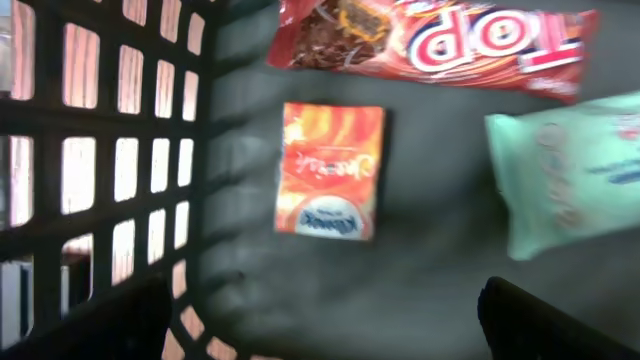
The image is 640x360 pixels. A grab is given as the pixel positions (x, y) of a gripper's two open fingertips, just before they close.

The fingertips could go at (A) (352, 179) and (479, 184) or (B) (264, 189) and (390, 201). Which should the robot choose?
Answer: B

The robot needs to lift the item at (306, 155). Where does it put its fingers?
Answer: [[265, 163], [393, 174]]

